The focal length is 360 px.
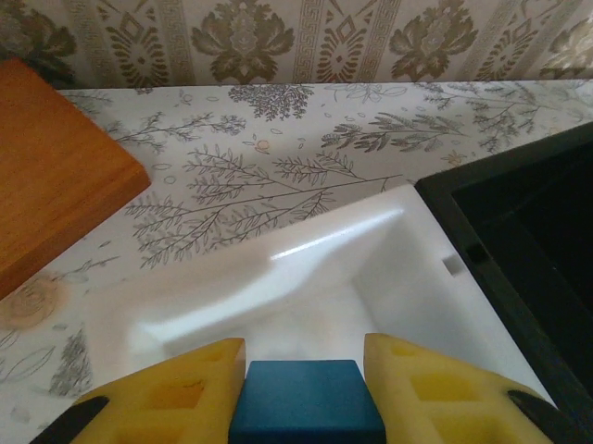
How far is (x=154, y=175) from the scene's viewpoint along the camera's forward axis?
0.708 feet

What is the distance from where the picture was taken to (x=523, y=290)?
207mm

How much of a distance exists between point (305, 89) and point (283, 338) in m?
0.177

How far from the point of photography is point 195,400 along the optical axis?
0.064 meters

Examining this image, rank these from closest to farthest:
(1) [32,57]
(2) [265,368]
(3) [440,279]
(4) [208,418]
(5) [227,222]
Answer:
(4) [208,418]
(2) [265,368]
(3) [440,279]
(5) [227,222]
(1) [32,57]

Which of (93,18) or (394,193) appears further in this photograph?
(93,18)

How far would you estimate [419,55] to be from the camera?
28.1 centimetres

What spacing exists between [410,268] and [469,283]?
22 millimetres

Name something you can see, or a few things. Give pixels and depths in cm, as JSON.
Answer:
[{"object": "white bin", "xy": [306, 277], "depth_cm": 15.6}]

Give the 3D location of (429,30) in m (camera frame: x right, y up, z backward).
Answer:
(0.095, 0.140, -0.262)

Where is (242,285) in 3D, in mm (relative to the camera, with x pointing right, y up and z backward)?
(-21, -23, -130)

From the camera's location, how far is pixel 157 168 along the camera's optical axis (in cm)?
21.8

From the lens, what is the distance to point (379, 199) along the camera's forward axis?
5.24 inches

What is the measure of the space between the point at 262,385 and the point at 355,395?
0.074 feet

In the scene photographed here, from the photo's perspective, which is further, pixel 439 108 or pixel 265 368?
pixel 439 108

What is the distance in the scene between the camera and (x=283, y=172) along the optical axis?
0.228 meters

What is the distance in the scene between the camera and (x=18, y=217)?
176 millimetres

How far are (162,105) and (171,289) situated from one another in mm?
173
